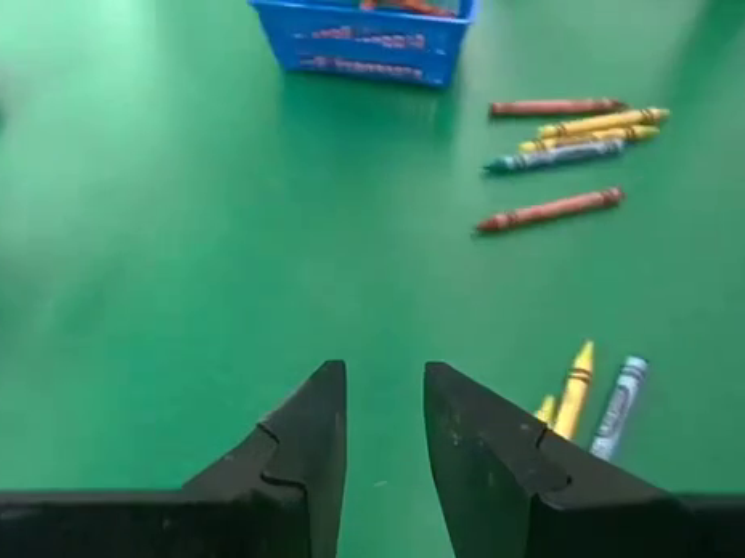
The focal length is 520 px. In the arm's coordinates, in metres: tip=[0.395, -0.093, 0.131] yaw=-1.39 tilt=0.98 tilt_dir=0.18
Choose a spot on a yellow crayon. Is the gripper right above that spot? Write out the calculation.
Yellow crayon: at (572, 400)
Where the gripper would land: (366, 524)
Error right in the picture: about 0.094 m
Error up in the picture: about 0.050 m
Picture right, in the arm's axes = (cos(yaw), sin(yaw)) = (cos(-1.39), sin(-1.39)) = (0.180, -0.984)
Picture up, in the arm's axes = (-sin(yaw), cos(yaw)) = (0.984, 0.180)
Move = error right * picture right + error up * picture up = 0.094 * (0.180, -0.984) + 0.050 * (0.984, 0.180) = (0.066, -0.083) m
New position = tip + move = (0.395, -0.093) + (0.066, -0.083) = (0.461, -0.176) m
Length of the move = sqrt(0.066^2 + (-0.083)^2) = 0.106 m
Lined up (within 0.02 m)? 0.106 >= 0.02, so no
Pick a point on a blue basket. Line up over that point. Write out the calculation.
Blue basket: at (387, 45)
Where the gripper would land: (366, 524)
Error right in the picture: about 0.021 m
Error up in the picture: about 0.290 m
Picture right, in the arm's axes = (cos(yaw), sin(yaw)) = (cos(-1.39), sin(-1.39)) = (0.180, -0.984)
Picture up, in the arm's axes = (-sin(yaw), cos(yaw)) = (0.984, 0.180)
Move = error right * picture right + error up * picture up = 0.021 * (0.180, -0.984) + 0.290 * (0.984, 0.180) = (0.289, 0.032) m
New position = tip + move = (0.395, -0.093) + (0.289, 0.032) = (0.684, -0.061) m
Length of the move = sqrt(0.289^2 + 0.032^2) = 0.291 m
Lined up before the move (within 0.02 m)? 0.291 >= 0.02, so no
